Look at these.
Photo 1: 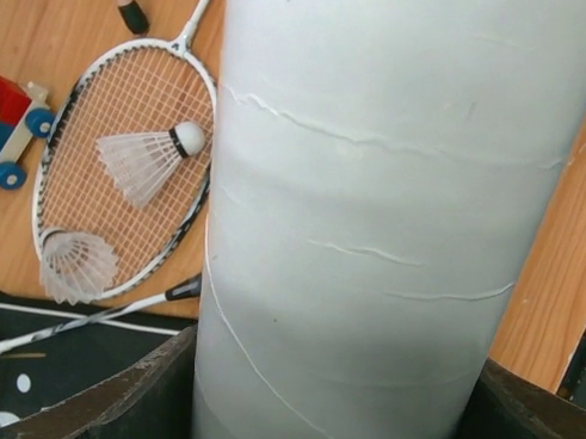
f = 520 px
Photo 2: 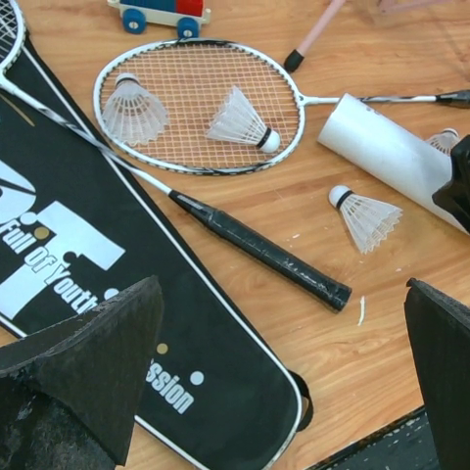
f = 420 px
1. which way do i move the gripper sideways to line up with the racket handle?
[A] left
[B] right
B
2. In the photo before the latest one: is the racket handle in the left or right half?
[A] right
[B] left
B
